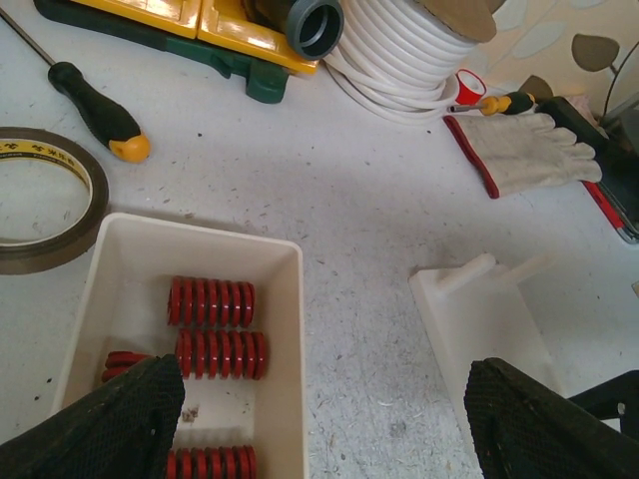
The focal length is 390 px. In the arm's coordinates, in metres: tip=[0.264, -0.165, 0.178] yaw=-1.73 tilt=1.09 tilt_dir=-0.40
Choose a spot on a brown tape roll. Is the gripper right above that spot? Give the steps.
Brown tape roll: at (30, 256)
Going straight down, the gripper lands at: (218, 446)
Gap right in the picture ≈ -0.122 m
Gap up in the picture ≈ 0.092 m
Picture right, in the arm's axes = (cos(yaw), sin(yaw)) = (cos(-1.73), sin(-1.73)) = (-0.159, -0.987)
Picture up, in the arm's axes = (-sin(yaw), cos(yaw)) = (0.987, -0.159)
Move = gap right × picture right + gap up × picture up = -0.122 × (-0.159, -0.987) + 0.092 × (0.987, -0.159) = (0.110, 0.106) m
Target = tip + move = (0.264, -0.165) + (0.110, 0.106) = (0.374, -0.059) m
Distance to move = √(0.110² + 0.106²) = 0.153 m
Lined up (within 0.02 m)? 0.153 ≥ 0.02, so no
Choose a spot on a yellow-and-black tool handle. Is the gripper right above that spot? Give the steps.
Yellow-and-black tool handle: at (110, 122)
Going straight down, the gripper lands at: (218, 446)
Gap right in the picture ≈ -0.112 m
Gap up in the picture ≈ 0.203 m
Picture right, in the arm's axes = (cos(yaw), sin(yaw)) = (cos(-1.73), sin(-1.73)) = (-0.159, -0.987)
Picture up, in the arm's axes = (-sin(yaw), cos(yaw)) = (0.987, -0.159)
Move = gap right × picture right + gap up × picture up = -0.112 × (-0.159, -0.987) + 0.203 × (0.987, -0.159) = (0.218, 0.078) m
Target = tip + move = (0.264, -0.165) + (0.218, 0.078) = (0.482, -0.087) m
Distance to move = √(0.218² + 0.078²) = 0.232 m
Lined up (within 0.02 m)? 0.232 ≥ 0.02, so no
